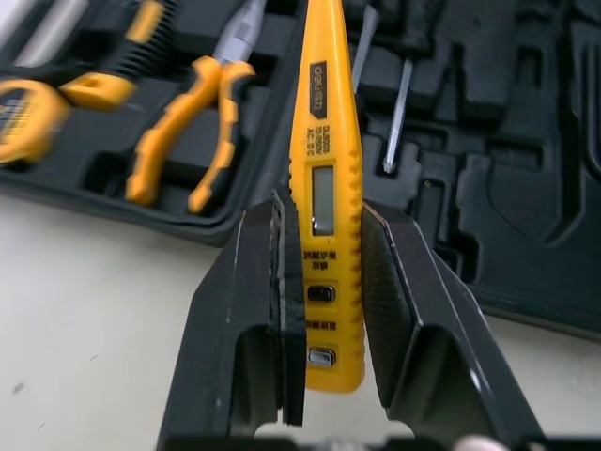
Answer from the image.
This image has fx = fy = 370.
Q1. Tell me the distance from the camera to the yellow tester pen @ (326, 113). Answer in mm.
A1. 92mm

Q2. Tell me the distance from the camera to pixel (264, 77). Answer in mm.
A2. 215mm

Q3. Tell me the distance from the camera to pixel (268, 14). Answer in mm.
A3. 229mm

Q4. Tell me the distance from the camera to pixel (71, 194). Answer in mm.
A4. 188mm

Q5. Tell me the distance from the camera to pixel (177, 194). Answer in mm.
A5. 195mm

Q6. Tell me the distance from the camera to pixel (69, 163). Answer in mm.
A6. 190mm

